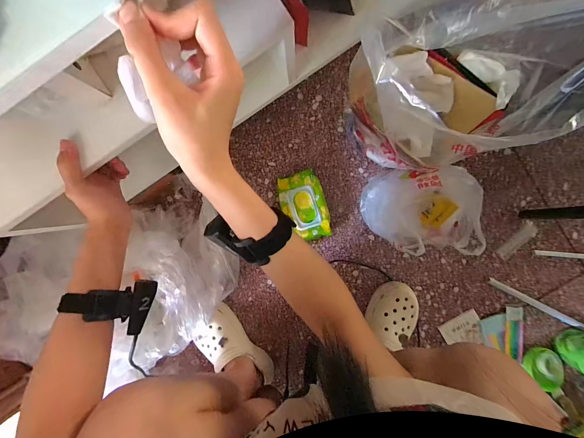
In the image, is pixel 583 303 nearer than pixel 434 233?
No

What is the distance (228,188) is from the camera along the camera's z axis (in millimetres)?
233

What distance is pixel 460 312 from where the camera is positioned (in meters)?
0.714

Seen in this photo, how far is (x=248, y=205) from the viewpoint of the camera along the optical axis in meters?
0.245

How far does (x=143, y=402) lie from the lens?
0.266 metres

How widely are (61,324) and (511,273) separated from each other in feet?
3.085

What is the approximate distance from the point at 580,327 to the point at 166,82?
3.582 ft

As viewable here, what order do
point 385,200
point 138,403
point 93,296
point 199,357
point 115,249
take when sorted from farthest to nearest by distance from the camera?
point 199,357 → point 385,200 → point 115,249 → point 93,296 → point 138,403

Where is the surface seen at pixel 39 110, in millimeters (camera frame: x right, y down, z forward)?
(-295, -127, 316)

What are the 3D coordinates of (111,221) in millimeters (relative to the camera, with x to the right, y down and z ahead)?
(-237, 4, 357)

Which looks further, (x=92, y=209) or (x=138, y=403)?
(x=92, y=209)

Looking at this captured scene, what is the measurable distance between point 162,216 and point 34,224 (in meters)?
0.237

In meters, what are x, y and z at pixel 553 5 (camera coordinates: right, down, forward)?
(0.269, -0.220, 0.279)

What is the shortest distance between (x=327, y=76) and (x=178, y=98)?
560 mm

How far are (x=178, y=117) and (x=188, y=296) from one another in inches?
18.63

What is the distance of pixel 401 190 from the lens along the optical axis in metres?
0.582

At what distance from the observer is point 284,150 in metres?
0.672

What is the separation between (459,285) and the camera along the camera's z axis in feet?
2.331

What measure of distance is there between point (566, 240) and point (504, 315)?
268mm

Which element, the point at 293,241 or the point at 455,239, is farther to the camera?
the point at 455,239

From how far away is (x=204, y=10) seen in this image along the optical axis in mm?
179

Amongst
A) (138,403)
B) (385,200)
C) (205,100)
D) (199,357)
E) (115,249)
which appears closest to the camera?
(205,100)

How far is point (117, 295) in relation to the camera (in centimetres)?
34.6
